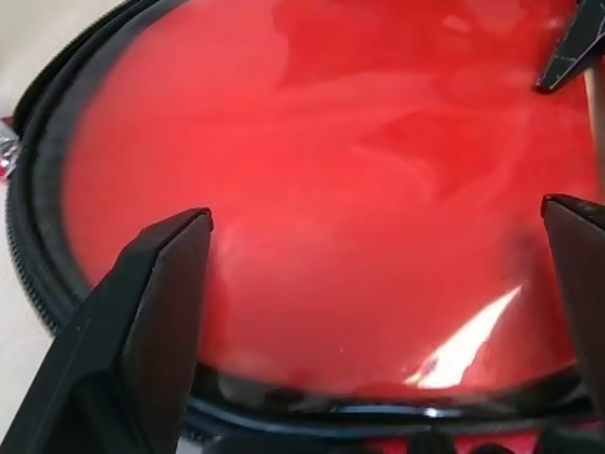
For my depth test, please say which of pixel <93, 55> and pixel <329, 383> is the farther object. Pixel <93, 55>
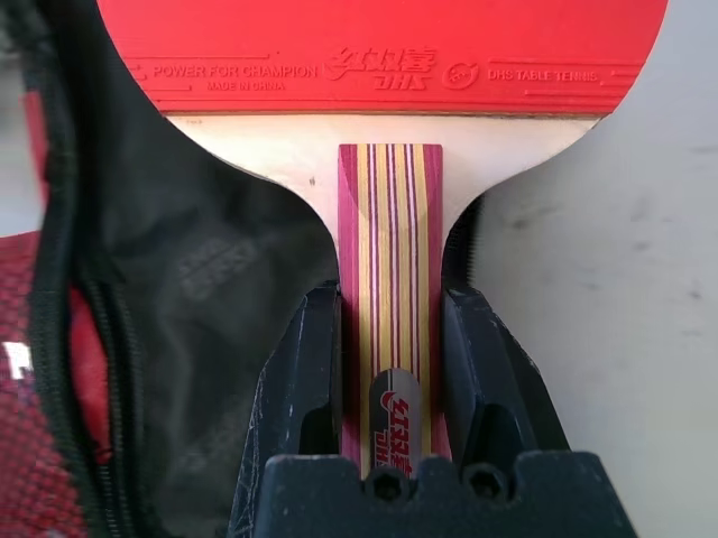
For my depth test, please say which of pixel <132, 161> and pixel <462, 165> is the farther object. Pixel <132, 161>
